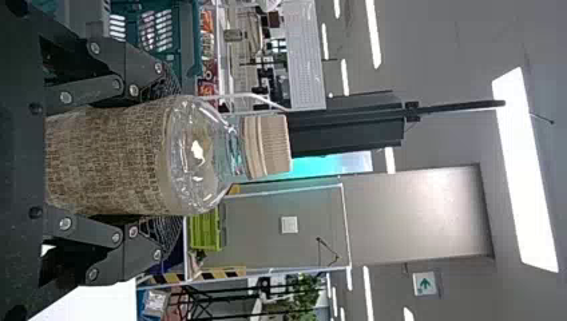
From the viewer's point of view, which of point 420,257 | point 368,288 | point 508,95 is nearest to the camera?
point 508,95

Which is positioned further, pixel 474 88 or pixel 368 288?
pixel 368 288

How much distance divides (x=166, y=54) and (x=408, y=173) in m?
2.097

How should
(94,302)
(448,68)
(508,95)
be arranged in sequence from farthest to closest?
1. (448,68)
2. (508,95)
3. (94,302)

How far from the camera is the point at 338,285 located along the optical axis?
6983mm

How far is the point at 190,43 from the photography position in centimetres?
60.4

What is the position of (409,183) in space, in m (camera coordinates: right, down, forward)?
(0.959, 0.194, 2.275)

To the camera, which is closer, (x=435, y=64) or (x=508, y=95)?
(x=508, y=95)

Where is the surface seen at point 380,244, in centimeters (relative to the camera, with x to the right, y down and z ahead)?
(71.0, 65.1, 222.2)

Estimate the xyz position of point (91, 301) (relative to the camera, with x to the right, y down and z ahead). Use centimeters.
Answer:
(-39.4, 28.6, 57.8)

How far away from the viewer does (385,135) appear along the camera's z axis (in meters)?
1.665

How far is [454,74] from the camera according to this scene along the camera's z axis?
8.570ft

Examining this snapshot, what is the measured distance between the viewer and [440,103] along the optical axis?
2866 mm

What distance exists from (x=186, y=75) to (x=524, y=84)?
202.4 centimetres

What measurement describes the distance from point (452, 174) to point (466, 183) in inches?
4.86

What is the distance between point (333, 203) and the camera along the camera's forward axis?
7.474ft

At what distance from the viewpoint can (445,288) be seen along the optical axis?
9.658 ft

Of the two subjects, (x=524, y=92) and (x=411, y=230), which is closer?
(x=524, y=92)

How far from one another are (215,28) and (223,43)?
4.53 inches

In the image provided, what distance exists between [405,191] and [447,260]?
46.54 inches

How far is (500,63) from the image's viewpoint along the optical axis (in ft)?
6.696

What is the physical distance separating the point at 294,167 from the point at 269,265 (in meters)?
0.786

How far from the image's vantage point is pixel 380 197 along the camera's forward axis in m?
2.265
